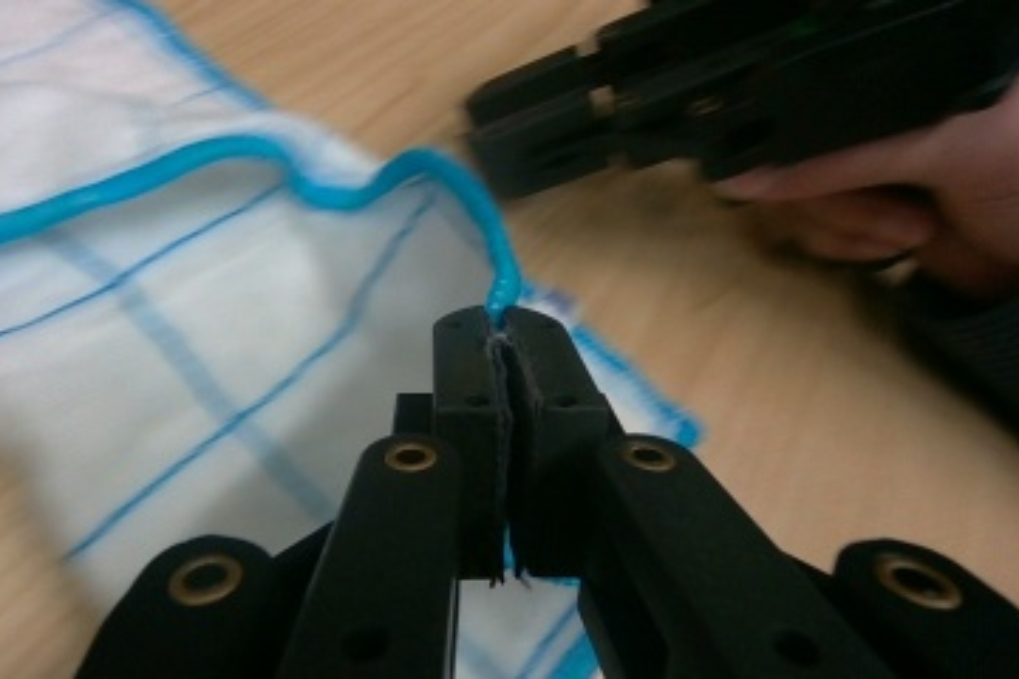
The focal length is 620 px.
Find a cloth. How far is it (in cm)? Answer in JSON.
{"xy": [151, 278], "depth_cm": 16.1}
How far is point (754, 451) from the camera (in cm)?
18.0
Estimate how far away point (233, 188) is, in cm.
18.2
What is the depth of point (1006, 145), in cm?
15.6
